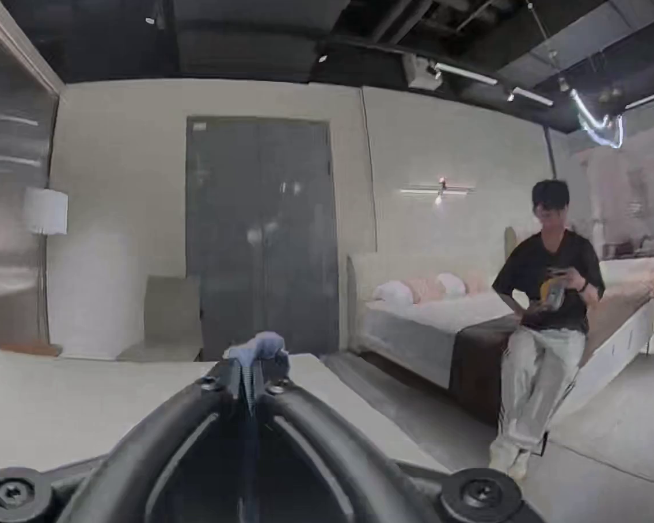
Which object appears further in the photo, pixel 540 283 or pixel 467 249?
pixel 467 249

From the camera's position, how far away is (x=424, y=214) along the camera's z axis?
356.6cm

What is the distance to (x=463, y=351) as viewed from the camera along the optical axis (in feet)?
5.694

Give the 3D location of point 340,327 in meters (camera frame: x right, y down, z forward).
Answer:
(0.146, 0.652, 3.251)

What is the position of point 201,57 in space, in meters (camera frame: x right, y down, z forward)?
(-1.081, -1.860, 2.419)

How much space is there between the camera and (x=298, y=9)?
1957 mm

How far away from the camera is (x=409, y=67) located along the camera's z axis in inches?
137.81

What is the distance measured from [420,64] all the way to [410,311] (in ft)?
9.558

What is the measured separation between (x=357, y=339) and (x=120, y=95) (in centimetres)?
333.4

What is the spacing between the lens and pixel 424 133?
11.788 ft

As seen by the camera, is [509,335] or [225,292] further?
[225,292]

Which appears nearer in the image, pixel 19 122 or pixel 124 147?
pixel 19 122

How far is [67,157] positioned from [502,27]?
4.993 metres

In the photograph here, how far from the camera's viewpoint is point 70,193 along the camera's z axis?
228.9 cm

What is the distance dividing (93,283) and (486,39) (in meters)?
5.153

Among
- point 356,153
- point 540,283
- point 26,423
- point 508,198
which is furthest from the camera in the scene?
point 508,198

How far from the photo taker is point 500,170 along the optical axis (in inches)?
159.67

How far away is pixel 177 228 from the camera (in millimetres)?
2673

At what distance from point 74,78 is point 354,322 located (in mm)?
3786

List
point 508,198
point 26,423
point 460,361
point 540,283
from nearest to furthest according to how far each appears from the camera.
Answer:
point 26,423 → point 540,283 → point 460,361 → point 508,198

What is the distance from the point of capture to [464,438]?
1.457m

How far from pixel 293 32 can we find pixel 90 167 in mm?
2208

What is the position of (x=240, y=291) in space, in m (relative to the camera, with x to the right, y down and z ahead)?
(-0.771, 0.281, 2.896)
